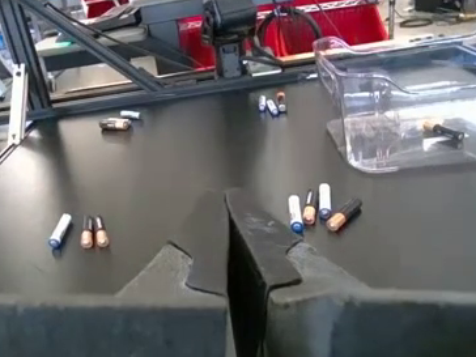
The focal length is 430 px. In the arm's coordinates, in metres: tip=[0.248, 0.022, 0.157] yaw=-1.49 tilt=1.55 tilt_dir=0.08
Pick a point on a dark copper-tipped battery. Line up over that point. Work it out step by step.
Dark copper-tipped battery: pixel (348, 212)
Spot straight below the gripper: below the image
Error right in the image ≈ 0.110 m
Error up in the image ≈ 0.216 m
Image right, in the arm's axes = (cos(yaw), sin(yaw)) = (cos(-1.49), sin(-1.49)) = (0.081, -0.997)
Image up, in the arm's axes = (-sin(yaw), cos(yaw)) = (0.997, 0.081)
Move = error right · image right + error up · image up = 0.110 · (0.081, -0.997) + 0.216 · (0.997, 0.081) = (0.224, -0.092) m
Goal = tip + move = (0.248, 0.022) + (0.224, -0.092) = (0.472, -0.070) m
Distance to move = √(0.224² + (-0.092)²) = 0.242 m
Lined up before the move (within 0.02 m)? 0.242 ≥ 0.02, so no
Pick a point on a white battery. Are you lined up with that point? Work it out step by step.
White battery: pixel (55, 241)
Spot straight below the gripper: below the image
Error right in the image ≈ -0.153 m
Error up in the image ≈ 0.240 m
Image right, in the arm's axes = (cos(yaw), sin(yaw)) = (cos(-1.49), sin(-1.49)) = (0.081, -0.997)
Image up, in the arm's axes = (-sin(yaw), cos(yaw)) = (0.997, 0.081)
Move = error right · image right + error up · image up = -0.153 · (0.081, -0.997) + 0.240 · (0.997, 0.081) = (0.227, 0.172) m
Goal = tip + move = (0.248, 0.022) + (0.227, 0.172) = (0.475, 0.194) m
Distance to move = √(0.227² + 0.172²) = 0.285 m
Lined up (within 0.02 m)? 0.285 ≥ 0.02, so no
